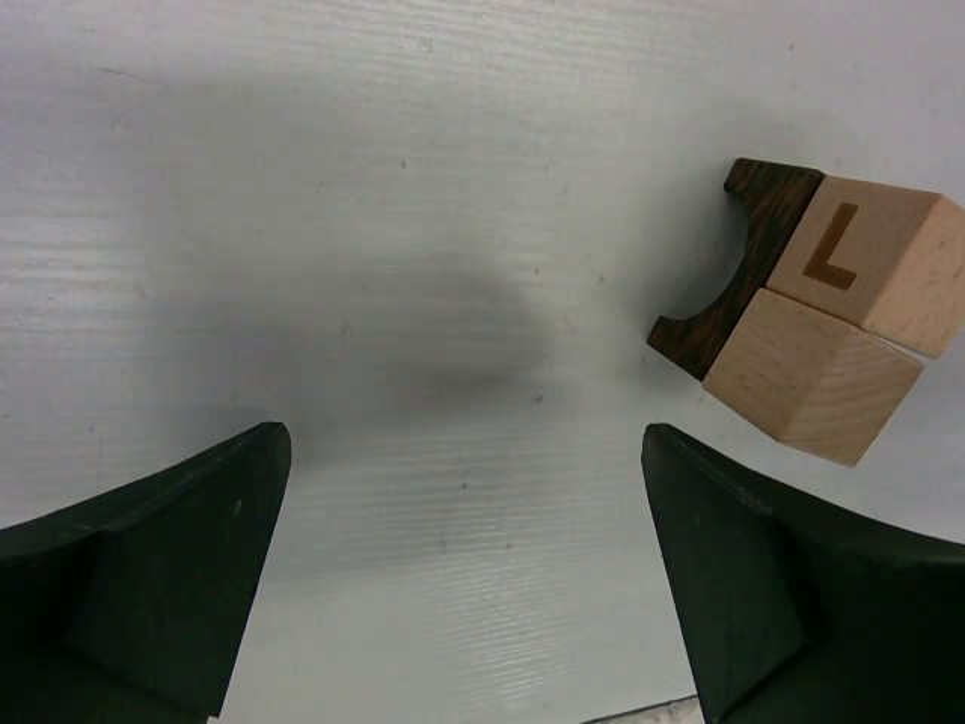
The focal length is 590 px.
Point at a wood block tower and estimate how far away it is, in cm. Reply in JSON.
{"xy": [852, 264], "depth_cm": 12.9}
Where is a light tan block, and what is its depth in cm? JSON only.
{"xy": [819, 383], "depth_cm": 13.0}
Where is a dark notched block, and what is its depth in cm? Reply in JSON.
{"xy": [775, 192], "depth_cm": 15.2}
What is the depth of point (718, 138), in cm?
16.2
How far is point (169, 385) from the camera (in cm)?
14.2
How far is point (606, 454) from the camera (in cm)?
19.6
